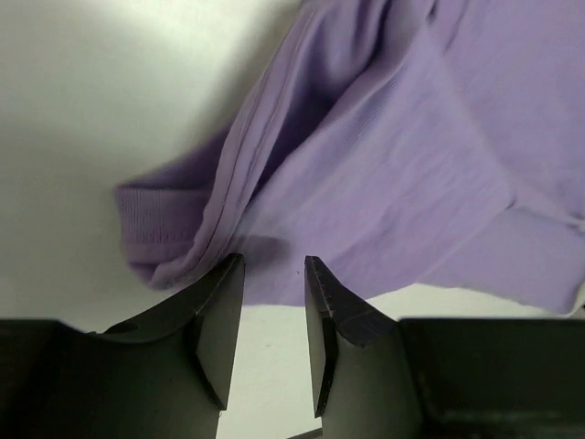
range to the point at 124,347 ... 5.7 cm
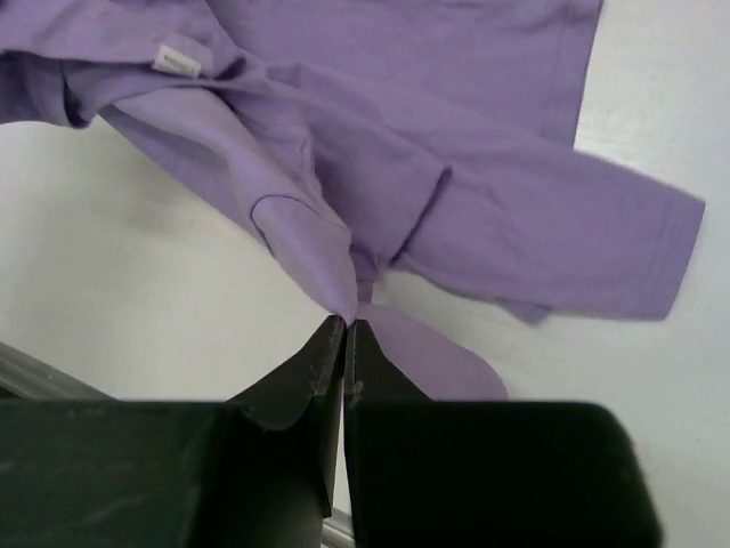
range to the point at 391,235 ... 34.9 cm
